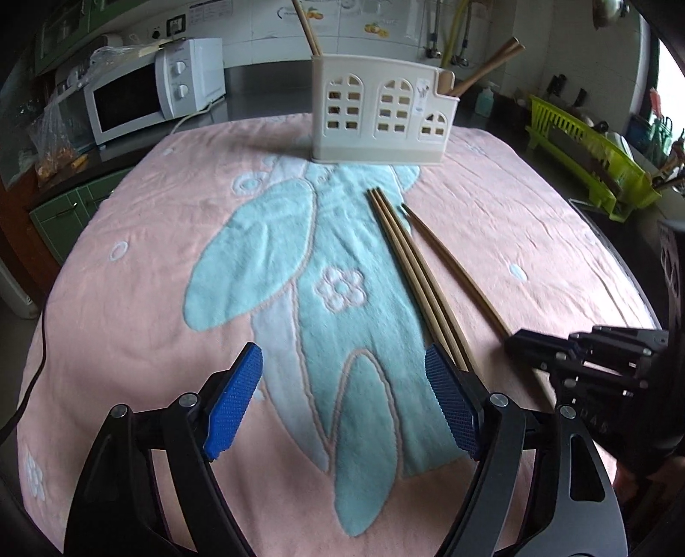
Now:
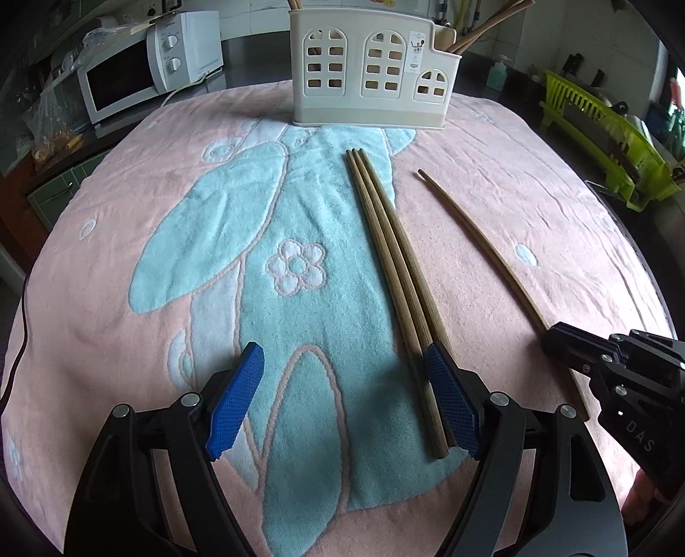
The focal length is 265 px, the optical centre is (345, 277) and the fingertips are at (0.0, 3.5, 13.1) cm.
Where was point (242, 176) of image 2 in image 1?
[278, 210]
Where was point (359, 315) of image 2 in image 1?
[396, 324]
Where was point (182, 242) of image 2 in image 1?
[232, 267]
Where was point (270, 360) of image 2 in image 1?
[331, 362]
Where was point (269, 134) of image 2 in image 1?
[293, 170]
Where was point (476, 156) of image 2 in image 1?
[472, 189]
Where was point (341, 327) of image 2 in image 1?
[383, 334]
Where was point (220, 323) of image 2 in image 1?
[283, 336]
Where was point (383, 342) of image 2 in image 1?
[417, 344]
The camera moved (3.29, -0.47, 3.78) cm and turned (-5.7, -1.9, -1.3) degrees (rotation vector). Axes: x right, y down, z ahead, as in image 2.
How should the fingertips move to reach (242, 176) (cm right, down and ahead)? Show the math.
Same point in image 1: (278, 210)
Lens distortion: too large to triangulate
Depth by eye ≈ 20.4 cm
Right of the camera ≈ -8.8 cm
Down from the camera ≈ -8.7 cm
From the fingertips = (right, down, depth) - fingertips = (-8.8, -8.7, 20.4) - (0.0, 3.5, 13.1) = (-8.8, -12.2, 7.3) cm
Between the fingers? no
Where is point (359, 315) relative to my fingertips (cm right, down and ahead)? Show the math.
Same point in image 1: (396, 324)
Lens distortion: small
With the camera's turn undone = (396, 324) rotated by (5.7, 1.9, 1.3) degrees = (404, 299)
Disparity in x = 404 - 359 = 45 px
Pixels from centre = 404 - 345 = 59 px
Depth = (focal length × move right - pixels from centre × move ahead) / disparity = (265 × 3.29 - 59 × 3.78) / 45 = (871.85 - 223.02) / 45 = 648.83 / 45 = 14.4 cm
Right of the camera = (x - centre x) × depth / focal length = (359 - 345) × 14.4 / 265 = 0.8 cm
Down from the camera = (y - centre y) × depth / focal length = (315 - 277) × 14.4 / 265 = 2.1 cm
From the fingertips = (right, down, depth) - fingertips = (0.8, 2.1, 14.4) - (0.0, 3.5, 13.1) = (0.8, -1.4, 1.3) cm
Between the fingers? no
